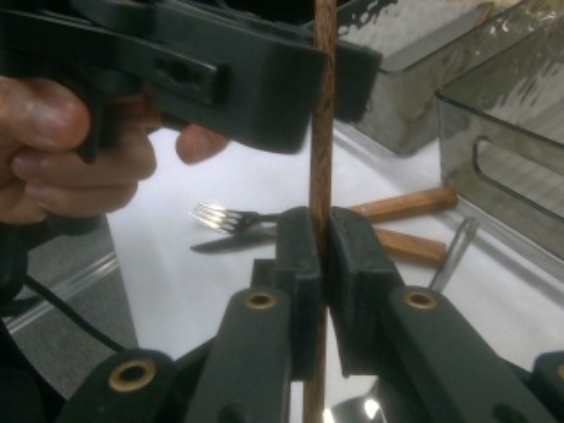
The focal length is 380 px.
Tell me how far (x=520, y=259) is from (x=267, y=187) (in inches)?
7.83

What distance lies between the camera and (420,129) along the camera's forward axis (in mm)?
299

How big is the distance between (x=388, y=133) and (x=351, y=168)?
1.62 inches

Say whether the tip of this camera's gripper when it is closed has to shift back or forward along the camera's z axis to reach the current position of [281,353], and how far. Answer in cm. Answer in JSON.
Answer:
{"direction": "back", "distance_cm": 5.5}

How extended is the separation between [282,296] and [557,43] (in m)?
0.301

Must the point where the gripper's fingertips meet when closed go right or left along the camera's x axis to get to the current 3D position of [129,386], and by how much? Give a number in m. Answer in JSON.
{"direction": "left", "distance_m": 0.032}

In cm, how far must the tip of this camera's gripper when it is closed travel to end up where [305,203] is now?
20.1

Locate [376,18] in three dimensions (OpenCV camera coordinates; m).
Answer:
(0.099, -0.202, 0.399)

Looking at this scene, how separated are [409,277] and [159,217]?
0.228m

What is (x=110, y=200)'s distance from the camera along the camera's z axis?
188mm

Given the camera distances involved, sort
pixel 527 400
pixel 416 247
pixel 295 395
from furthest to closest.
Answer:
pixel 416 247
pixel 295 395
pixel 527 400

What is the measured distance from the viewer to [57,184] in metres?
0.170

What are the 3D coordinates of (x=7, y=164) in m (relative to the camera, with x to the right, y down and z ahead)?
(-0.120, -0.020, 0.167)

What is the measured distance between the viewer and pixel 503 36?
0.931ft

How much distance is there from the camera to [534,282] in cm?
21.2

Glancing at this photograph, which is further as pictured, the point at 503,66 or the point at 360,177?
the point at 360,177

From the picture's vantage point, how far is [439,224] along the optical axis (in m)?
0.258

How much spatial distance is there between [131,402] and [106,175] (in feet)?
0.479

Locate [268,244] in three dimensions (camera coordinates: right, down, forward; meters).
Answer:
(-0.010, 0.025, 0.291)

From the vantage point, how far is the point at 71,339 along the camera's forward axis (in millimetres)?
1201

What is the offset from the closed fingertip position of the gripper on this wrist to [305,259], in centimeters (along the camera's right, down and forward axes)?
(-0.5, 0.2, -3.1)

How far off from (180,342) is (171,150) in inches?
9.51

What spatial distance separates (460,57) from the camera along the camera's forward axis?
0.276 metres

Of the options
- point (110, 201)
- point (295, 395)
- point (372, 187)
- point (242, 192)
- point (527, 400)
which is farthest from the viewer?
point (242, 192)

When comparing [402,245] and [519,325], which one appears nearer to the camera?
[519,325]

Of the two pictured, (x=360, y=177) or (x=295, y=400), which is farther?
(x=360, y=177)

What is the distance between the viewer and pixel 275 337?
61 millimetres
